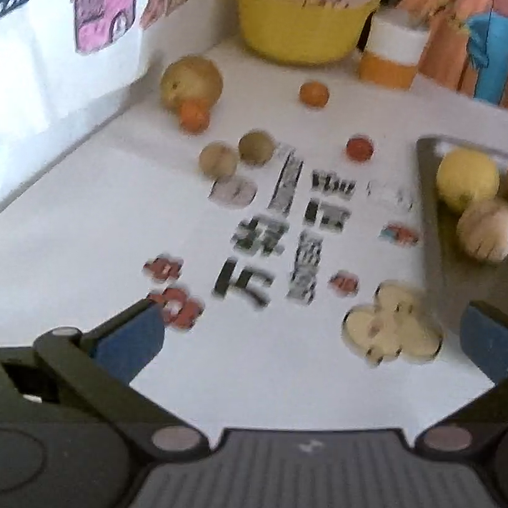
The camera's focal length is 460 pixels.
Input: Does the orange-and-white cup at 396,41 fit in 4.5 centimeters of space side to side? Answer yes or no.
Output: No
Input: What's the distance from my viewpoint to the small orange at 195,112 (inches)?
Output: 15 inches
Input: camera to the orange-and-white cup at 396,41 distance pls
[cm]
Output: 58 centimeters
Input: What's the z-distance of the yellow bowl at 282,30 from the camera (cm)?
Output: 55 centimeters
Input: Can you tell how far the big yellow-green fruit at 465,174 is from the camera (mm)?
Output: 362 millimeters
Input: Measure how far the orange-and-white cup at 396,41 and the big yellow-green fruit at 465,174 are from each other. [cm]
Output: 28 centimeters
